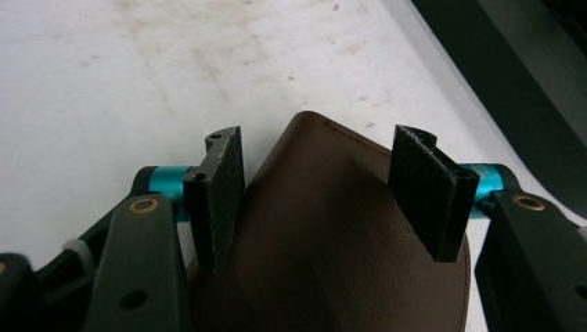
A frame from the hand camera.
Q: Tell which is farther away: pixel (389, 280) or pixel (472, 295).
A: pixel (472, 295)
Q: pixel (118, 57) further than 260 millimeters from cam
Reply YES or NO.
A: NO
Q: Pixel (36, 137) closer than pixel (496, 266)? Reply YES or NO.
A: NO
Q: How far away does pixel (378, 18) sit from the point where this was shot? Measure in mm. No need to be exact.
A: ~175 millimeters
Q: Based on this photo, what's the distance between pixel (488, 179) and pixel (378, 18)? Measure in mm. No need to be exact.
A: ~133 millimeters
